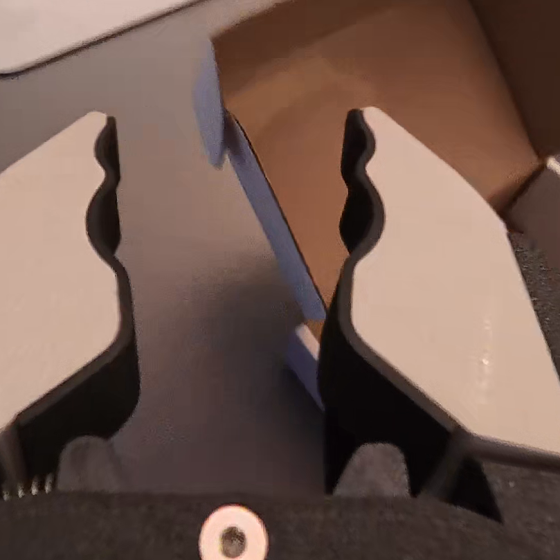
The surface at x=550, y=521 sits 0.064 m from the camera.
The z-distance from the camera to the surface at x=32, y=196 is 0.093 m.
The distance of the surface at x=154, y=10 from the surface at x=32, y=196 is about 0.313 m.
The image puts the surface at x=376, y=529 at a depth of 0.058 m.
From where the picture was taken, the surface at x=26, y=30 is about 0.333 m away.
